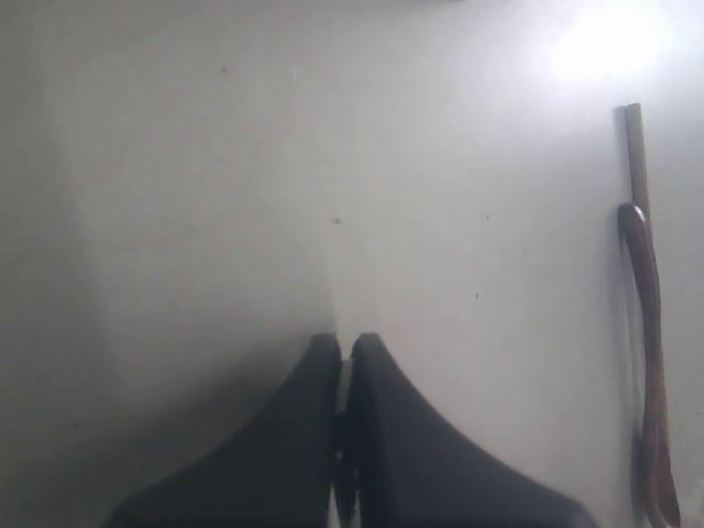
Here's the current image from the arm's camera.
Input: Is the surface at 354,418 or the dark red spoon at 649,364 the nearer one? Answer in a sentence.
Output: Between the surface at 354,418 and the dark red spoon at 649,364, the one more in the foreground is the surface at 354,418.
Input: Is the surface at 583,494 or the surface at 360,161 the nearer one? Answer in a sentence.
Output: Between the surface at 583,494 and the surface at 360,161, the one more in the foreground is the surface at 360,161.
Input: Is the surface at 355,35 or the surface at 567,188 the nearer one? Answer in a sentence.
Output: Between the surface at 355,35 and the surface at 567,188, the one more in the foreground is the surface at 355,35.
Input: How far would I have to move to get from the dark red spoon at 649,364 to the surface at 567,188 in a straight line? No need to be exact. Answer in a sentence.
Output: The 3D distance between the dark red spoon at 649,364 and the surface at 567,188 comes to 12cm.
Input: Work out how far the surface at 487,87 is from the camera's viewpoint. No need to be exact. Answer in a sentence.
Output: The scene depth at the surface at 487,87 is 19cm.
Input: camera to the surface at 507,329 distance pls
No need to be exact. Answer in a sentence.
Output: From the lens, the surface at 507,329 is about 20cm away.
